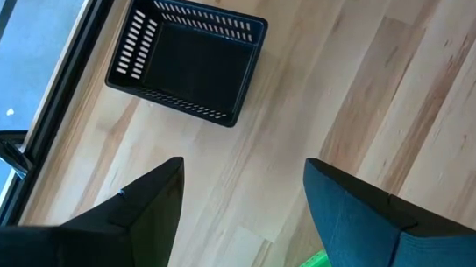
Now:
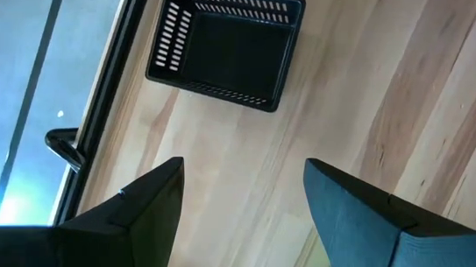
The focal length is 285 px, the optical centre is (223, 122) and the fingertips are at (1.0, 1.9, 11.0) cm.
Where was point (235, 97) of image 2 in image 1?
[196, 110]
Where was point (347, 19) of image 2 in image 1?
[305, 44]
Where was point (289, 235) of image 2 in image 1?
[241, 250]
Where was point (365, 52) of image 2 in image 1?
[319, 76]
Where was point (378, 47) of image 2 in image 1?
[331, 73]
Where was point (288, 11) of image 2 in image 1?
[252, 31]
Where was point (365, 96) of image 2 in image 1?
[318, 118]
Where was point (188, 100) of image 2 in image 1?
[149, 109]
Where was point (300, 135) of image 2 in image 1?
[256, 151]
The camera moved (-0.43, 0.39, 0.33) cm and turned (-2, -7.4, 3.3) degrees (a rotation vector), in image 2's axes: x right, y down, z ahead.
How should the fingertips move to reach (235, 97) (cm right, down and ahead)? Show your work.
Same point in image 1: (196, 110)
Lens distortion: small
Without the rotation = (196, 110) rotated by (2, 7.4, -3.3) degrees = (232, 101)
Parallax in y = 101 - 97 = 4 px, too small to triangulate
Estimated depth ≈ 30.3 cm
Right of the camera = (x - centre x) · depth / focal length = (235 - 223) · 30.3 / 285 = 1.3 cm
Down from the camera = (y - centre y) · depth / focal length = (97 - 122) · 30.3 / 285 = -2.7 cm
Offset = (right, down, depth) - fingertips = (1.3, -2.7, 30.3) - (1.0, 1.9, 11.0) = (0.3, -4.6, 19.3) cm
Would the fingertips close on that exact spot? no
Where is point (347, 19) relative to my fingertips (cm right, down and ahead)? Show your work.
Same point in image 1: (305, 44)
Lens distortion: small
Without the rotation = (305, 44) rotated by (2, 7.4, -3.3) degrees = (342, 23)
Parallax in x = 342 - 347 = -5 px, too small to triangulate
Estimated depth ≈ 30.4 cm
Right of the camera = (x - centre x) · depth / focal length = (347 - 223) · 30.4 / 285 = 13.2 cm
Down from the camera = (y - centre y) · depth / focal length = (19 - 122) · 30.4 / 285 = -11.0 cm
Offset = (right, down, depth) - fingertips = (13.2, -11.0, 30.4) - (1.0, 1.9, 11.0) = (12.2, -12.9, 19.4) cm
Would the fingertips close on that exact spot? no
